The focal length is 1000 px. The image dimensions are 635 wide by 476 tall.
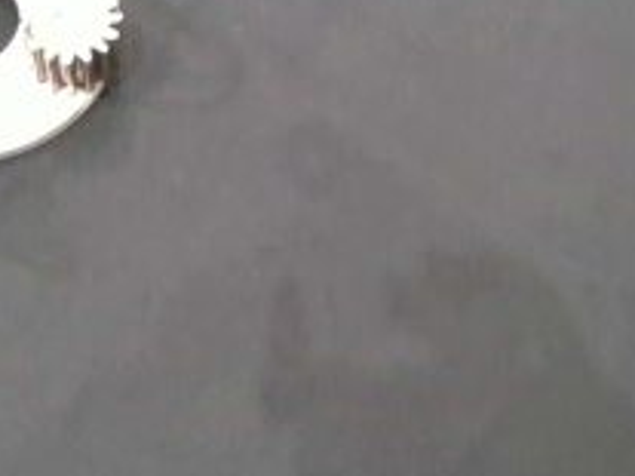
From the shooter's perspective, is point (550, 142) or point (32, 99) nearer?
point (32, 99)

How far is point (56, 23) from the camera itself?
16.86 inches

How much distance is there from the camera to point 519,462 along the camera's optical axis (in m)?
0.40

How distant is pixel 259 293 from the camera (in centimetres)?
41.5

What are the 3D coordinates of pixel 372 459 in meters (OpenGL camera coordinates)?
(0.021, -0.087, -0.395)

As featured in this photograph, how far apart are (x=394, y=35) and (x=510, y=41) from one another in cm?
5.5

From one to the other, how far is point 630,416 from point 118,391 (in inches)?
8.18

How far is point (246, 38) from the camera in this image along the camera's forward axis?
461mm

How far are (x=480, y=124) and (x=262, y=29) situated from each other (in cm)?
10.9

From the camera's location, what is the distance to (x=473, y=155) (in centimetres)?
45.3

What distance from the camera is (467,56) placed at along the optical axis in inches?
18.58

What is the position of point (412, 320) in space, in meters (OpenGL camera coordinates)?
(0.038, -0.035, -0.419)

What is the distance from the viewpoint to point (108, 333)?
0.40 m

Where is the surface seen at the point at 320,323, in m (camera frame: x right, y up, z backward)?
(0.000, -0.036, -0.413)

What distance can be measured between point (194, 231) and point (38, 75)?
9.8 cm

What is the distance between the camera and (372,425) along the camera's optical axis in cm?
40.0

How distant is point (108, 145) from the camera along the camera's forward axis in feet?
1.42

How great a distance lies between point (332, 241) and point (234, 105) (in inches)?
3.02
